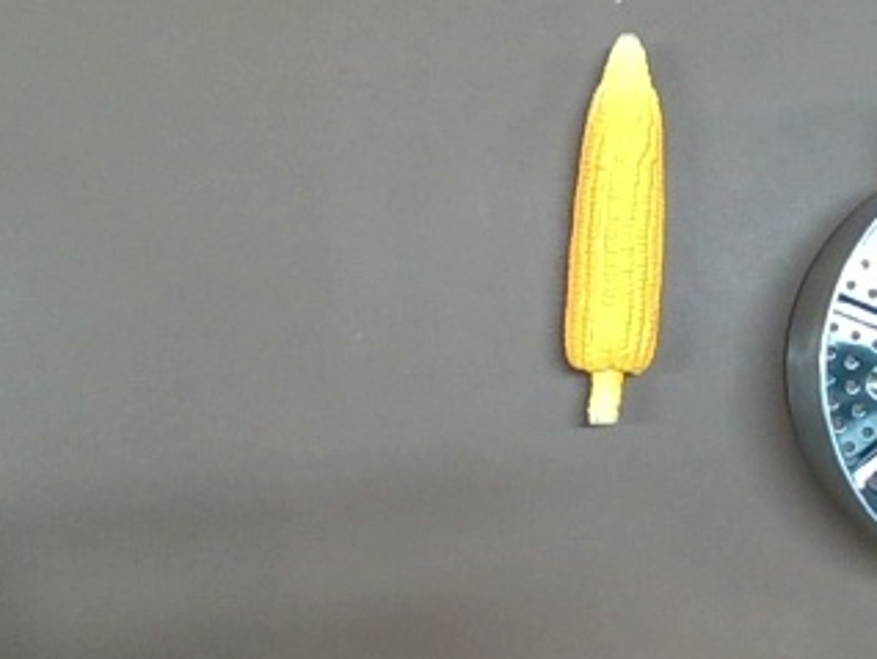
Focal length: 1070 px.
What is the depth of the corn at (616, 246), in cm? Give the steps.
Actual size: about 20.8 cm
Opposite edges: (606, 424), (628, 33)
Size in the image = sqrt((628 - 606)^2 + (424 - 33)^2) = 392 px
Depth = focal length * actual size / size in the image = 1070 * 20.8 / 392 = 56.8 cm
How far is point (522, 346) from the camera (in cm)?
60.7
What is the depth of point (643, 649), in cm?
62.1
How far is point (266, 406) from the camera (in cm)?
60.9
